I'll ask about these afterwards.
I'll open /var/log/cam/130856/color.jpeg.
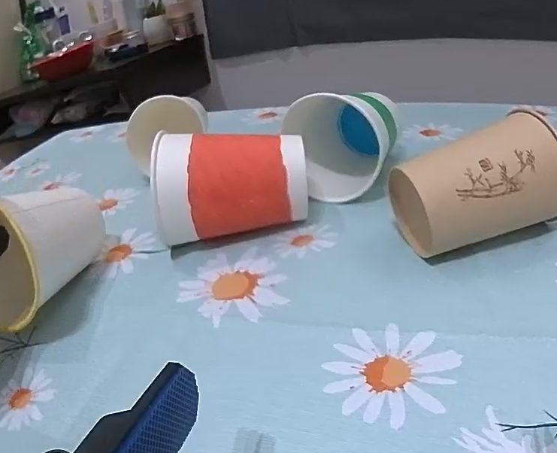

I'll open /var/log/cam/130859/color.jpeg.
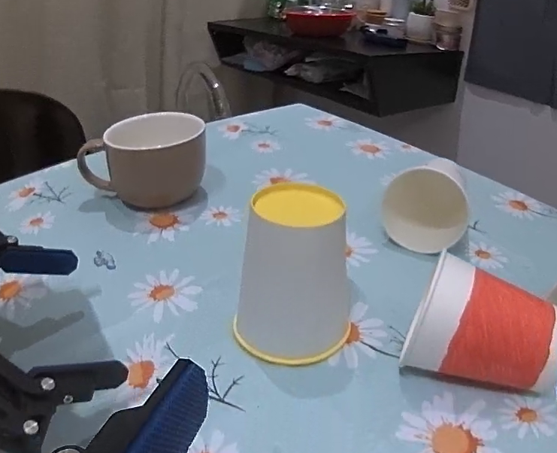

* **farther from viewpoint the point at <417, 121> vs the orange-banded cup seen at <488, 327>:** The point at <417, 121>.
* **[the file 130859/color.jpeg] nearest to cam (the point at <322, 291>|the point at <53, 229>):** The point at <322, 291>.
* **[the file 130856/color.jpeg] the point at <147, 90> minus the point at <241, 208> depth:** 70.4 centimeters.
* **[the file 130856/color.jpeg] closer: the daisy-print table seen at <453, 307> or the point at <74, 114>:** The daisy-print table seen at <453, 307>.
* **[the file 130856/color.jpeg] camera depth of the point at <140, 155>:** 40.6 centimeters.
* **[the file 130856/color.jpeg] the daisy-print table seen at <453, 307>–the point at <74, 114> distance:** 108.3 centimeters.
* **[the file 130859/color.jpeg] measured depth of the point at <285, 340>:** 26.8 centimeters.
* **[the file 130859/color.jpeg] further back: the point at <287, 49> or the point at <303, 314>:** The point at <287, 49>.
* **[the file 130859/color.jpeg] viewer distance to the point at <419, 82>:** 97.4 centimeters.
